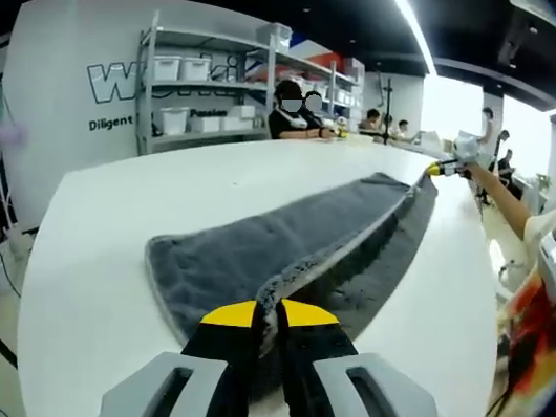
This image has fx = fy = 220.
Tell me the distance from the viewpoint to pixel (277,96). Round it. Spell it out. one hundred seventy-three centimetres
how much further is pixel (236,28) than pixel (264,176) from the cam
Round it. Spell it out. one hundred eighty centimetres
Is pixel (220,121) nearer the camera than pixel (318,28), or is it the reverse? pixel (220,121)
